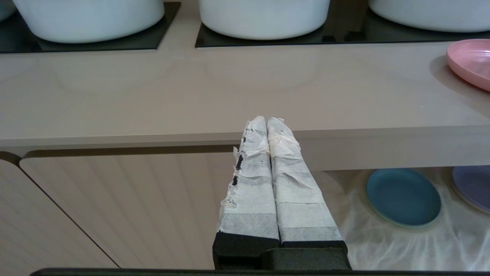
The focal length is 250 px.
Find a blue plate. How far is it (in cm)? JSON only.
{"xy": [404, 196], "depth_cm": 73.4}
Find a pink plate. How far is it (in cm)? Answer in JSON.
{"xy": [468, 52], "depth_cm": 49.4}
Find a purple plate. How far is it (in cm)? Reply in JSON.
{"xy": [470, 176], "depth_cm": 76.1}
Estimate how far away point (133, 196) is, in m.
0.42
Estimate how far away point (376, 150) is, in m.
0.38
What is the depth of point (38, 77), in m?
0.46
